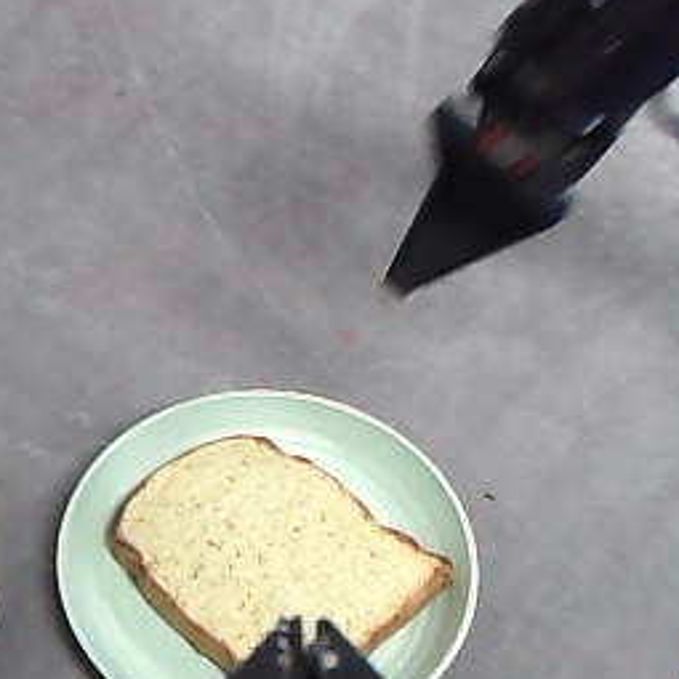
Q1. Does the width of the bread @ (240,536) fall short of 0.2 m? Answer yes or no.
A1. yes

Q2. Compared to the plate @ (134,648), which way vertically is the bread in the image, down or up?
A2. up

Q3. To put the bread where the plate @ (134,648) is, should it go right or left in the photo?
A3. left

